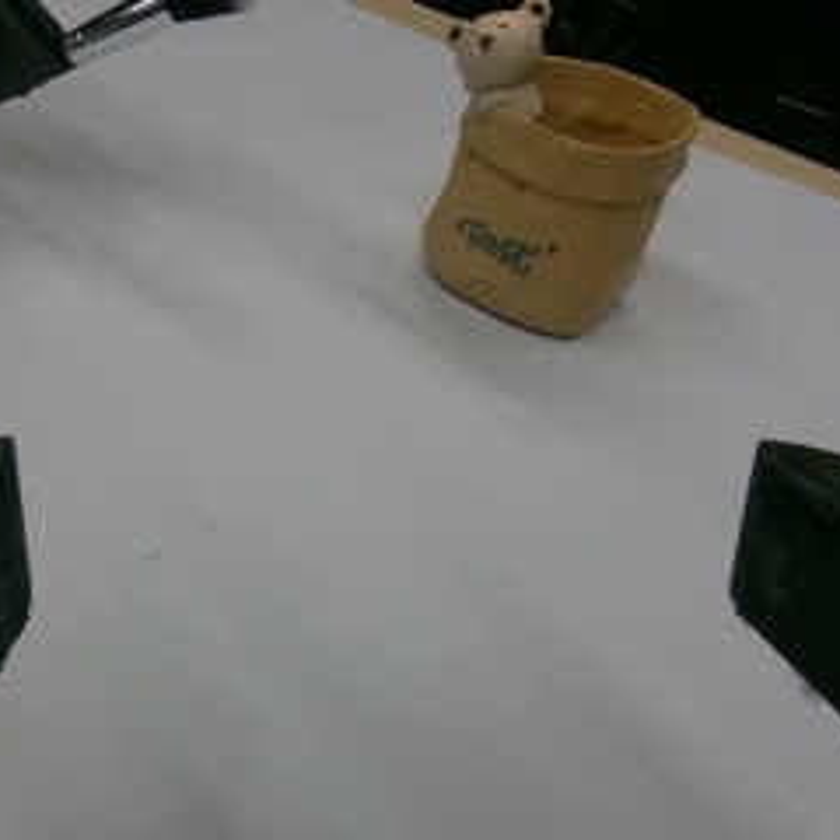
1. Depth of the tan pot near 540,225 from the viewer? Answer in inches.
10.2in.
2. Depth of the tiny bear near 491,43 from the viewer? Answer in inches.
9.4in.
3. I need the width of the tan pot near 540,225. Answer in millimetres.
73mm.
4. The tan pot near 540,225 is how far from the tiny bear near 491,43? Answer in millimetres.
60mm.
